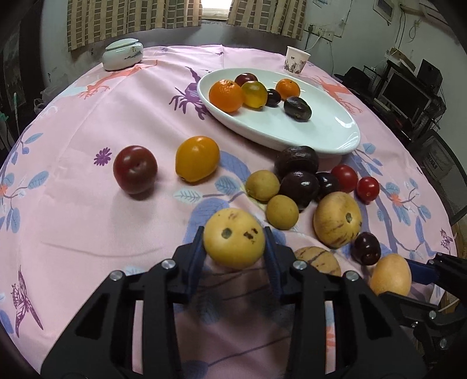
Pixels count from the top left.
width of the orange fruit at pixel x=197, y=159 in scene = 3.8cm
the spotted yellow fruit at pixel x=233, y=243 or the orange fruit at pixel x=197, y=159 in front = the spotted yellow fruit
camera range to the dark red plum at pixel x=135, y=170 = 12.5cm
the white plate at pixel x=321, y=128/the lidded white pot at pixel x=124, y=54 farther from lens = the lidded white pot
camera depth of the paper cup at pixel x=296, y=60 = 39.4cm
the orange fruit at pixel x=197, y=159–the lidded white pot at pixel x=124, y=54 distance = 48.8cm
